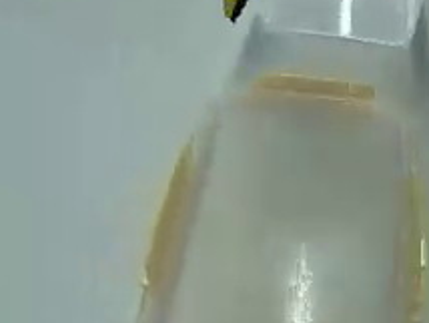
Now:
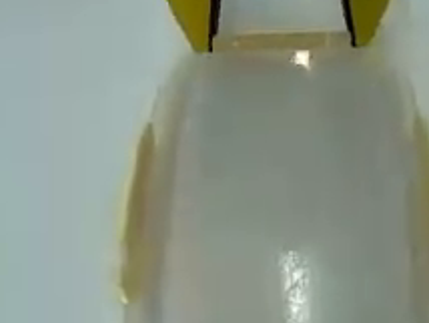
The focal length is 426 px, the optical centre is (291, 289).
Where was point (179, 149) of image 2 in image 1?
[210, 165]
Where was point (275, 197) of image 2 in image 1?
[286, 218]
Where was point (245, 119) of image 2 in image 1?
[270, 148]
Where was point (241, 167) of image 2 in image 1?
[261, 188]
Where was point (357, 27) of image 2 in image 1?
moved
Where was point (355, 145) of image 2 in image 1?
[360, 183]
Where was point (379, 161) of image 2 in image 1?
[378, 199]
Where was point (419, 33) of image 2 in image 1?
out of view
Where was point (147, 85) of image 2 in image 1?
[188, 104]
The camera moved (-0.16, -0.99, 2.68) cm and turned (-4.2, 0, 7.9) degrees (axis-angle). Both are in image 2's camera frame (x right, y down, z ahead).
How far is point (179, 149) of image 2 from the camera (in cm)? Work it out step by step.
Match in image 1: (210, 165)
Lens distortion: too large to triangulate
Depth by eye ~ 16.7 cm
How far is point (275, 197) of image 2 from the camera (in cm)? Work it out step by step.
Match in image 1: (286, 218)
Lens distortion: small
Without the rotation = (286, 218) rotated by (4.2, 0, -7.9) degrees = (274, 187)
Shift in y = 187 - 197 = -10 px
Pixels from centre = 187 - 289 = -102 px
Depth = (focal length * move down - pixels from centre * move ahead) / shift = (426 * (-0.99) - (-102) * 2.68) / (-10) = (-421.74 - (-273.36)) / (-10) = -148.38 / (-10) = 14.8 cm
